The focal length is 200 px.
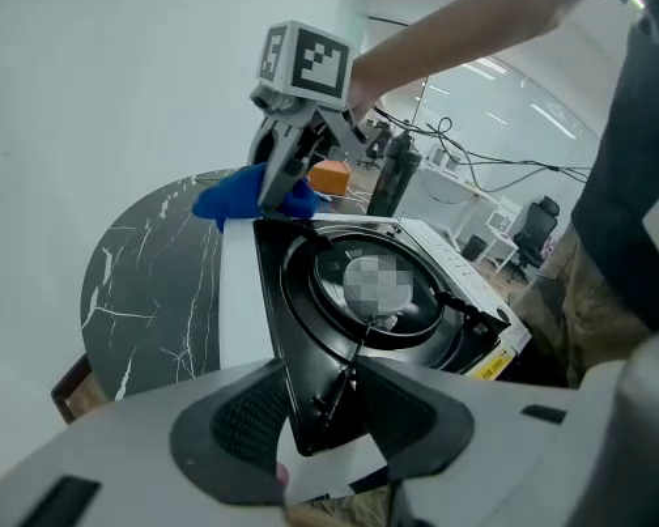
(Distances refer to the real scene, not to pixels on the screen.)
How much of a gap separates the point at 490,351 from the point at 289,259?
8.45 inches

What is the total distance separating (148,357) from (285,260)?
0.17m

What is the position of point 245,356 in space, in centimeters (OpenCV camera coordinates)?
(-5.4, 6.1, 11.6)

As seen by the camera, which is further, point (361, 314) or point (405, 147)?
point (405, 147)

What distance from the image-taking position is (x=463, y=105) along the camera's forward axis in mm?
1717

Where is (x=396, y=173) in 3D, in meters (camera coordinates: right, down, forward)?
(0.156, -0.206, 0.417)

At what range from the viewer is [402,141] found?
36.7 centimetres

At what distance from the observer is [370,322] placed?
146 mm

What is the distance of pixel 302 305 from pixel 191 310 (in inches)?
5.95

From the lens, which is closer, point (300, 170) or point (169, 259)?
point (300, 170)

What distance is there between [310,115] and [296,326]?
0.18 meters

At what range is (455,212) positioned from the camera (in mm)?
2309

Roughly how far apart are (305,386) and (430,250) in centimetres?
23.8

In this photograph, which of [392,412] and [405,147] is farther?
[405,147]

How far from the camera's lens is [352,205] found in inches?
21.17

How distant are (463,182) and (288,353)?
2.63m

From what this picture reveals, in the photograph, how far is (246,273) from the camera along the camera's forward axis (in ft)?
0.49

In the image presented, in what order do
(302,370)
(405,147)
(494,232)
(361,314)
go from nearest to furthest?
(302,370), (361,314), (405,147), (494,232)

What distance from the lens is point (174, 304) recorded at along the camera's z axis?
195mm

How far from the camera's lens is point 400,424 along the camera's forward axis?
2.80 inches

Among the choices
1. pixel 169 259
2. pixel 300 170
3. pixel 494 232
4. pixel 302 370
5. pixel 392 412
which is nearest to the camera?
pixel 392 412

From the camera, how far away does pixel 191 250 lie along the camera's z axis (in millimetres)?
263

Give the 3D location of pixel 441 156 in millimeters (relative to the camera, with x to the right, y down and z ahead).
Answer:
(1248, -1172, 1865)
